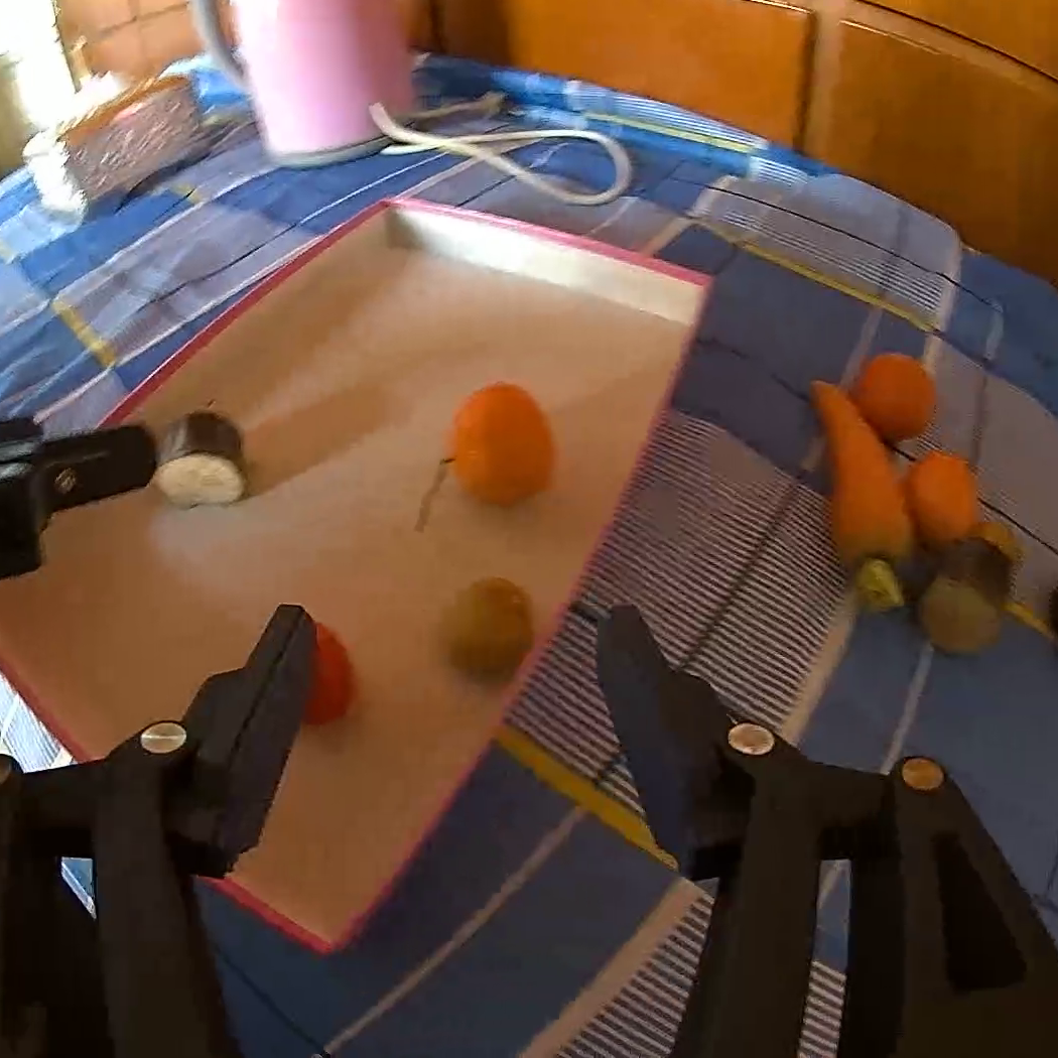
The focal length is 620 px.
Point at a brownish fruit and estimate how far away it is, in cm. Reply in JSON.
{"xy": [492, 623], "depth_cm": 17.0}
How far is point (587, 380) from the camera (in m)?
0.263
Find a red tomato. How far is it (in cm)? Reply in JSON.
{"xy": [334, 671], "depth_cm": 16.7}
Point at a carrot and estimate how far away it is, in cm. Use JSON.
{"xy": [868, 480], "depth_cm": 19.6}
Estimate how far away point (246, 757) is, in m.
0.071
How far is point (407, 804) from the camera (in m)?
0.154
